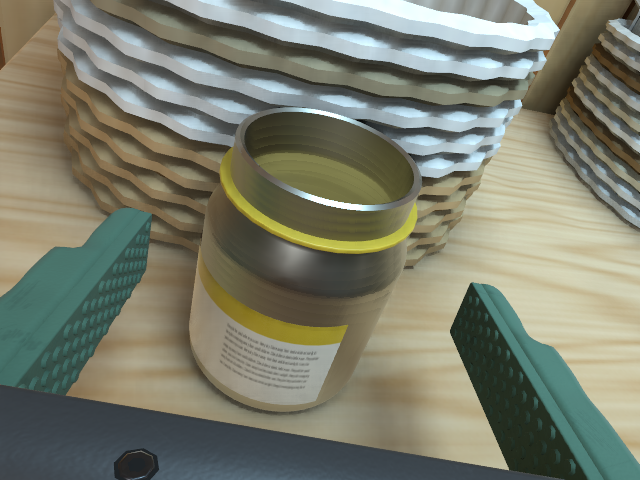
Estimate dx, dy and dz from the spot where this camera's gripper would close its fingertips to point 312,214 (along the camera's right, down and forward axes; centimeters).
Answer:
(0.1, -1.8, -2.7)

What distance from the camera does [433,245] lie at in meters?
0.269

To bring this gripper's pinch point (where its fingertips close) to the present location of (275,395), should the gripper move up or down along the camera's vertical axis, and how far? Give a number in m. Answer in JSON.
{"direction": "down", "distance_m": 0.041}

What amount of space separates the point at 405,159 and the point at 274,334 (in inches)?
2.70

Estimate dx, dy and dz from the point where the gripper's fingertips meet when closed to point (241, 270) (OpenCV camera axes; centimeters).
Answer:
(-1.9, -0.3, -1.5)

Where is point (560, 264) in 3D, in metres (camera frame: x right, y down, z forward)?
(0.150, 0.015, 0.303)

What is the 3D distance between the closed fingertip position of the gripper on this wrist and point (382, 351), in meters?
0.075

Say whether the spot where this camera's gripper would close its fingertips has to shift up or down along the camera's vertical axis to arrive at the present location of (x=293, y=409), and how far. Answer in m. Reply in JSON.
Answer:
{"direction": "down", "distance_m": 0.048}

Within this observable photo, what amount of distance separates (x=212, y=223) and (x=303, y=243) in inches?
1.33

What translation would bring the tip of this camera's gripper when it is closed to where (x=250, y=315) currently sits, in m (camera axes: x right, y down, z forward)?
(-0.018, 0.011, -0.008)

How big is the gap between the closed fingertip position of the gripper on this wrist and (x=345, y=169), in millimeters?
47

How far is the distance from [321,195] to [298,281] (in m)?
0.065

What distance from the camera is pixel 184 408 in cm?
16.7

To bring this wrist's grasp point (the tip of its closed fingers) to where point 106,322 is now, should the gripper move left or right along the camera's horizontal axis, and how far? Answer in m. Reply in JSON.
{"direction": "left", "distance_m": 0.049}

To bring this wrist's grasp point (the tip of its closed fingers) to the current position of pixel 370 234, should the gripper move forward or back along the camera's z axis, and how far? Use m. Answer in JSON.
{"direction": "back", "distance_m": 0.020}

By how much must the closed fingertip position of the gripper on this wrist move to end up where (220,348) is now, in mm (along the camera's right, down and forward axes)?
(-30, 24, 7)

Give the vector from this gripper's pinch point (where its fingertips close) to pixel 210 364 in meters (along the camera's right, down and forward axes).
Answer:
(-0.035, 0.032, 0.015)

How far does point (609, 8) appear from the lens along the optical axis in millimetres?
488

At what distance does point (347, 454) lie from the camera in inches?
2.48

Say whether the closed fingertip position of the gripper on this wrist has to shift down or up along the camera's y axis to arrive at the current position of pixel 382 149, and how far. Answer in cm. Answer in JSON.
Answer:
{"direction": "up", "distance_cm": 4.2}
